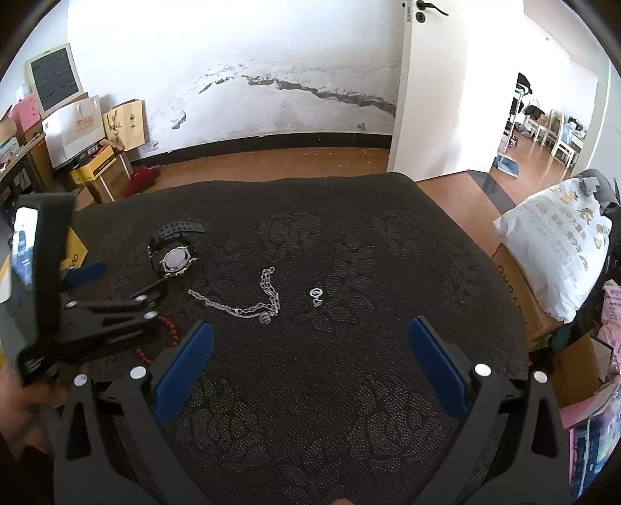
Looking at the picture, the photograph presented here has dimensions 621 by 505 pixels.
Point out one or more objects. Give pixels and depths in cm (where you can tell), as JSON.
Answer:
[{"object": "chain", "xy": [275, 303]}, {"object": "ring", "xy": [316, 294]}, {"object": "white plastic bag", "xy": [559, 248]}, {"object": "bracelet", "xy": [170, 329]}, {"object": "watch", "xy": [173, 252], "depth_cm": 28.3}]

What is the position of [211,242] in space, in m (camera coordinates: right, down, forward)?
(-0.142, -0.016, 0.317)

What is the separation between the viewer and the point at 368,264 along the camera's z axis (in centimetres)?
28.9

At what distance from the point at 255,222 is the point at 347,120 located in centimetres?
132.9

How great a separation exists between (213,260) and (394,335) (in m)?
0.238

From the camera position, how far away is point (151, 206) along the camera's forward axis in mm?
386

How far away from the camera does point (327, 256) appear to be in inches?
11.75

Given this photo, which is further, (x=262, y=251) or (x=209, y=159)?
(x=209, y=159)

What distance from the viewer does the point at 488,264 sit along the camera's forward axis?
28.7 cm

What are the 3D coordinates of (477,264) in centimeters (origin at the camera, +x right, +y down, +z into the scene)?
(24.1, 1.4, 28.4)

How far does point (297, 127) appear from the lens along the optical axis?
137.7 centimetres

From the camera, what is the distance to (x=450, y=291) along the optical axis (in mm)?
257

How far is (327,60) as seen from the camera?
1.037m

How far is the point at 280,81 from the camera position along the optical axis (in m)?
1.135

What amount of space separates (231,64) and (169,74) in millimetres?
433

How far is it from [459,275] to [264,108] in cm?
145.2

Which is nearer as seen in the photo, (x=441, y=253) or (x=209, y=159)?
(x=441, y=253)

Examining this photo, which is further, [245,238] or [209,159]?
[209,159]
